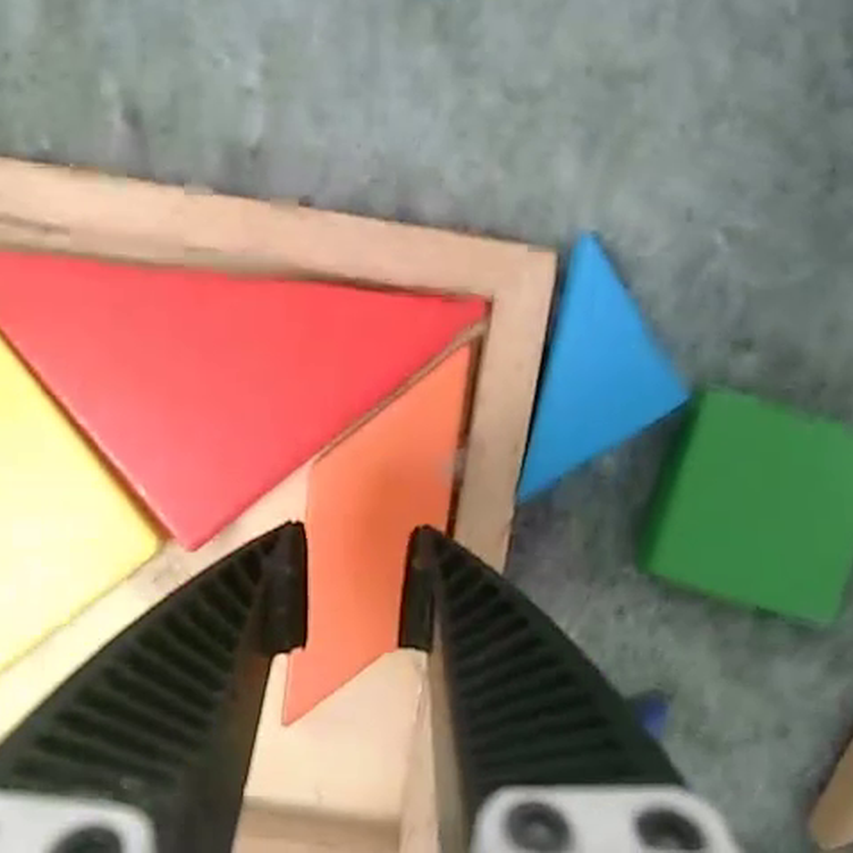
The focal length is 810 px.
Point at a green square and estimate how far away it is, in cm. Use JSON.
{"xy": [768, 496], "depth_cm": 14.5}
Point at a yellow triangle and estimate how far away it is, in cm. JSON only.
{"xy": [11, 526], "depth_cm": 14.8}
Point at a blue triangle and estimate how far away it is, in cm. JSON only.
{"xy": [608, 383], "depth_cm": 14.2}
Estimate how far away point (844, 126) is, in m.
0.148
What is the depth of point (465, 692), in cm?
9.0
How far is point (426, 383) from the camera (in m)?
0.143
